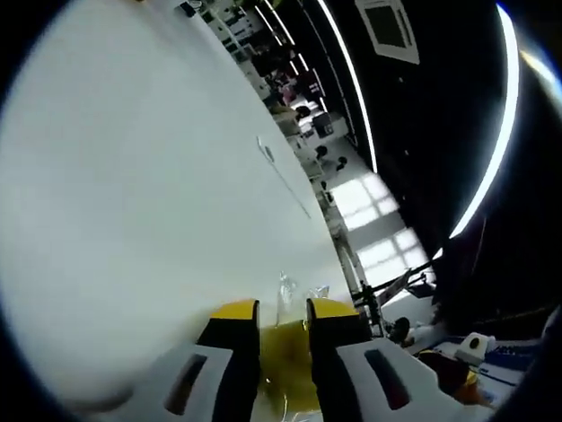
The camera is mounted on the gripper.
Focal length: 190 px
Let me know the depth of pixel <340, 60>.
Relative to the camera, pixel <340, 60> sits at a depth of 365 cm.
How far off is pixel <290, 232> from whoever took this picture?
The z-distance from the camera to pixel <290, 232> is 31 cm.
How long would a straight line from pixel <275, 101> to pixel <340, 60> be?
Pixel <340, 60> lies at a distance from pixel <275, 101> of about 281 cm.
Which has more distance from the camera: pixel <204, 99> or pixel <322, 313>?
When pixel <322, 313> and pixel <204, 99> are compared by camera distance, the farther is pixel <204, 99>.
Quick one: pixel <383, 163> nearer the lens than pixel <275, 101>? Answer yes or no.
No
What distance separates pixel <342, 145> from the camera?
Seen from the camera, pixel <342, 145> lies at a depth of 647 cm.
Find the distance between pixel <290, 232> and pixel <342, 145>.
The distance from pixel <290, 232> to pixel <342, 145> is 701 cm.
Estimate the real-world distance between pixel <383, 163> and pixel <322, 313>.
The actual distance between pixel <383, 163> and pixel <322, 313> is close to 572 cm.
